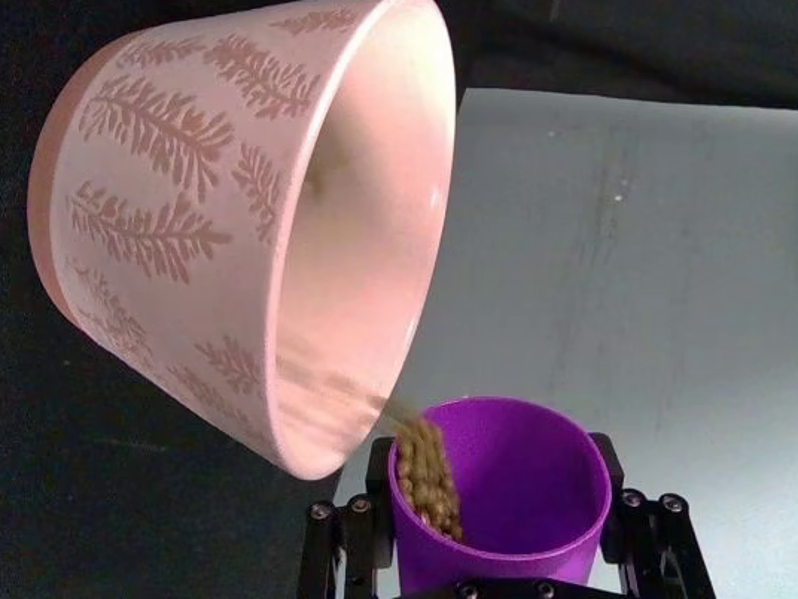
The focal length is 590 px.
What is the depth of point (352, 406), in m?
0.182
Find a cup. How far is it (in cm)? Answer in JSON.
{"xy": [240, 170], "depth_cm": 10.5}
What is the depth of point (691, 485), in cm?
66.6
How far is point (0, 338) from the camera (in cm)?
13.8
